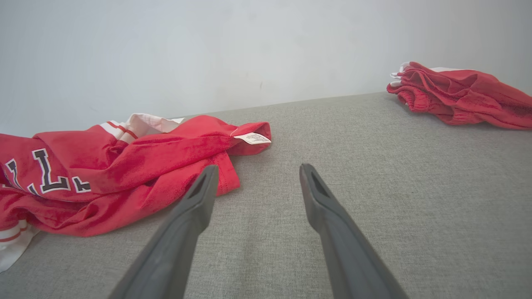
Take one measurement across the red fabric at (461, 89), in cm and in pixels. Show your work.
Actual size ~ 6.7 cm
Edge pixels: (457, 124), (464, 69)
Size in the image = sqrt((464 - 457)**2 + (124 - 69)**2) = 55 px
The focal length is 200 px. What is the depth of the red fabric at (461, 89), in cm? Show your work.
Distance from the camera = focal length * actual size / size in the image = 200 * 6.7 / 55 = 24.4 cm
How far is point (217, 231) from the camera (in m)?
0.181
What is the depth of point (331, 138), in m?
0.260
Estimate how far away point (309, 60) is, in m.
0.502
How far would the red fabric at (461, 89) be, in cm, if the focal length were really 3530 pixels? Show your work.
Distance from the camera = focal length * actual size / size in the image = 3530 * 6.7 / 55 = 430.0 cm
